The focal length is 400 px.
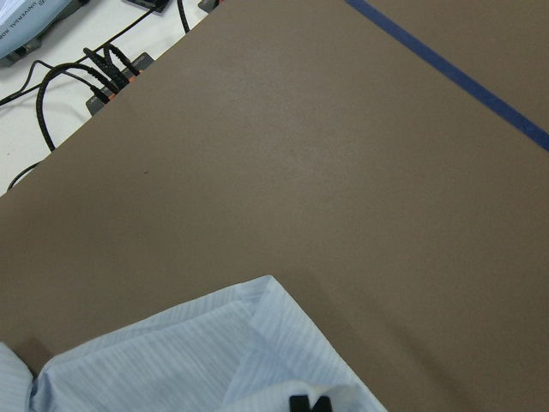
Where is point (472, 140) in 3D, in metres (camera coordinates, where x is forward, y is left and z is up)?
(0.267, -0.132, 0.043)

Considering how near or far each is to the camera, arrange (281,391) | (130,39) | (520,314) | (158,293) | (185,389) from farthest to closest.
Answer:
(130,39) > (158,293) > (185,389) > (520,314) > (281,391)

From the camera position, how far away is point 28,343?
288mm

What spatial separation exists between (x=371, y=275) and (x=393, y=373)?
5.8cm

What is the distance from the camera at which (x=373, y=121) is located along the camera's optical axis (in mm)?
286

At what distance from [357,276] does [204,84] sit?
19.6 cm

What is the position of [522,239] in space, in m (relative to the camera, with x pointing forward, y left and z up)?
(0.242, -0.151, -0.021)

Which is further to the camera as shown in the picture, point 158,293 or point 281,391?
point 158,293

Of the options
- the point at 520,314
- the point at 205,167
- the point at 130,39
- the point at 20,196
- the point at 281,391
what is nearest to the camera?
the point at 281,391

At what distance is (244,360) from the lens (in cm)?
25.1

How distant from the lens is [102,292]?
289 mm

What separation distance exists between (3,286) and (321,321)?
24.7 cm

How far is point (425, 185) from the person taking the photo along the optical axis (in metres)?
0.264

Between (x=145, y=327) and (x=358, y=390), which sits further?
(x=145, y=327)

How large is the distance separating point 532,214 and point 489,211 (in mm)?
24

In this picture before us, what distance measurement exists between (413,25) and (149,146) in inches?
8.91

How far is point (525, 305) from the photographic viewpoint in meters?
0.231

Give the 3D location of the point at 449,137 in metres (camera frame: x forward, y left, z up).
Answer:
(0.271, -0.119, 0.046)

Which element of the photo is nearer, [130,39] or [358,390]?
[358,390]

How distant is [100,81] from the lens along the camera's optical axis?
435 millimetres

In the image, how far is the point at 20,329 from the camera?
29.3 centimetres

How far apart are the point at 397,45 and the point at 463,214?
5.44 inches

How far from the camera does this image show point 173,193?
11.87 inches
